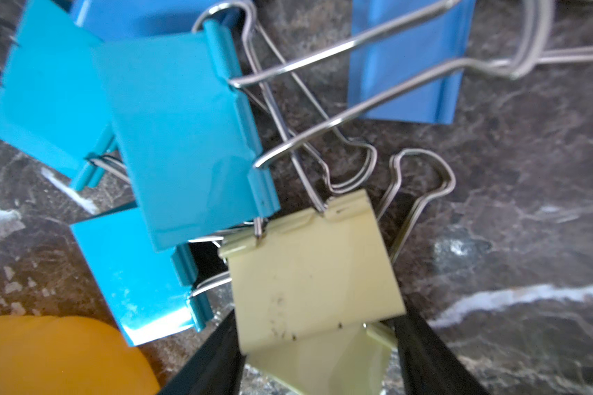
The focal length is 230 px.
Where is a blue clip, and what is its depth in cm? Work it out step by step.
Pixel: (145, 280)
Edge pixels: (115, 209), (175, 332)
Apparent size = √((175 - 115)² + (332 - 209)²) = 137 px
True size ≈ 5.1 cm
Distance = focal length × true size / apparent size = 230 × 5.1 / 137 = 8.6 cm
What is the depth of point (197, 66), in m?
0.061
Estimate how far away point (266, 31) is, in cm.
7.9
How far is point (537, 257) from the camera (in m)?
0.082
